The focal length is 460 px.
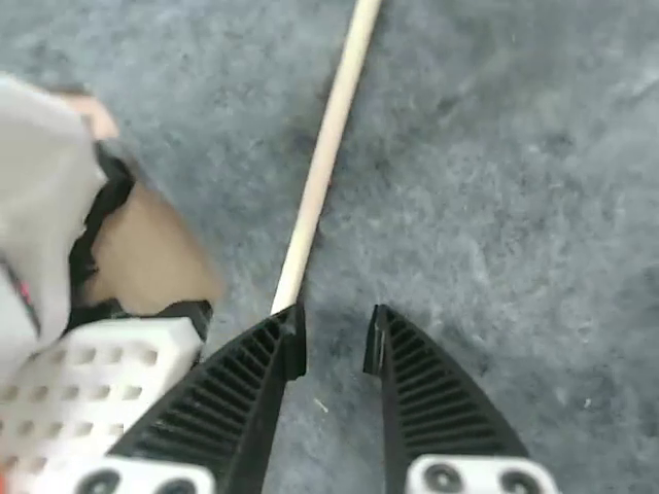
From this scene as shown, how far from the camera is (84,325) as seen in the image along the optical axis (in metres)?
0.127

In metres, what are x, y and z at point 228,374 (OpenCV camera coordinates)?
(-0.023, 0.027, 0.097)

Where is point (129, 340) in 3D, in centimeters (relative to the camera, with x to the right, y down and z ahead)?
(-5.4, 2.4, 11.9)

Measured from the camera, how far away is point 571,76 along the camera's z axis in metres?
0.119

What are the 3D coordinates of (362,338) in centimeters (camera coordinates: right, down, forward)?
(0.6, 2.5, 12.6)

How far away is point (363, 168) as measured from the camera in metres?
0.125

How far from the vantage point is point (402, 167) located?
0.405 feet

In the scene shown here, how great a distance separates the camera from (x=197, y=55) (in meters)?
0.130

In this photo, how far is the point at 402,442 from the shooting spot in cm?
8.4

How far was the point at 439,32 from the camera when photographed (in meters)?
0.122

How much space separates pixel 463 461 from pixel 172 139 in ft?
0.356

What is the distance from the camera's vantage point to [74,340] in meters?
0.122

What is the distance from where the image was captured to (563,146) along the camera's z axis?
0.119 meters

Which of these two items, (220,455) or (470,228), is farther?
(470,228)

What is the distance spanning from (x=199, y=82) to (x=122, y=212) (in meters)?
0.044

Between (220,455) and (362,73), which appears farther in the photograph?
(362,73)

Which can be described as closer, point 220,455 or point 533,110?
point 220,455

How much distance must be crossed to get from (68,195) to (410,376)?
9.5 cm

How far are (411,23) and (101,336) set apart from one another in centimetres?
11.5

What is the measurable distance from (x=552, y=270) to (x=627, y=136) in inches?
1.50

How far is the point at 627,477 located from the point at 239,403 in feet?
0.330
